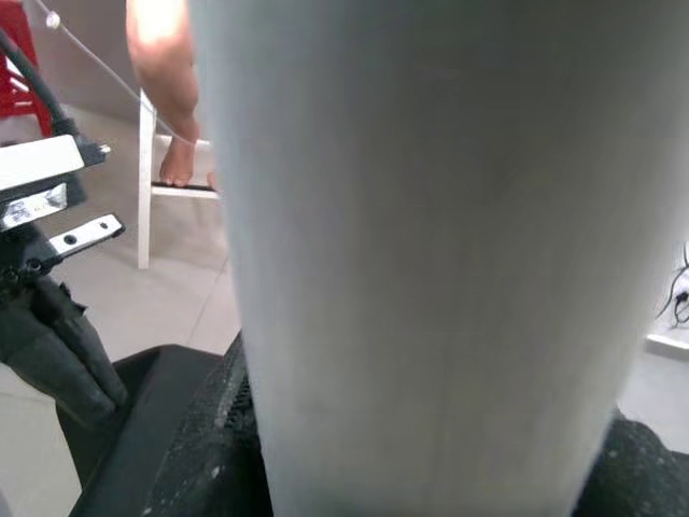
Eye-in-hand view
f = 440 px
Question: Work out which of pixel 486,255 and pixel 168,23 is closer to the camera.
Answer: Pixel 486,255.

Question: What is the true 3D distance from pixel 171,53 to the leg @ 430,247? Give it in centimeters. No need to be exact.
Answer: ~94cm.

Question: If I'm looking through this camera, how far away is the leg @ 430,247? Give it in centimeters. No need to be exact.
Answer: ~5cm.

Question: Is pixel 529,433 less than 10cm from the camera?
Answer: Yes.

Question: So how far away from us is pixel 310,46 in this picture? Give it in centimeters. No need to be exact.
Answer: ~4cm.

